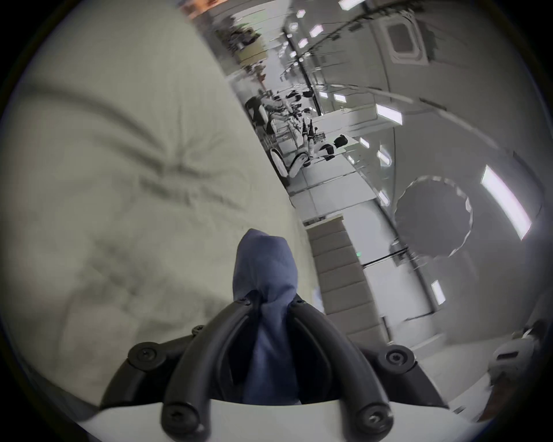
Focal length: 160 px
Of pixel column 292, row 244 and pixel column 376, row 106, the camera is farther from pixel column 376, row 106.
Of pixel column 259, row 114 and pixel column 400, row 172, the camera is farther from pixel column 400, row 172.
Of pixel column 244, row 165 and pixel column 394, row 267, the camera is farther from pixel column 394, row 267.
The segment joining pixel column 400, row 172 and pixel column 259, row 114 has a length of 7.1 meters.
The distance from the camera to pixel column 219, row 219 comes out to 0.3 meters.
Going straight from pixel column 219, row 219 to pixel column 244, row 165 covers 0.3 meters.
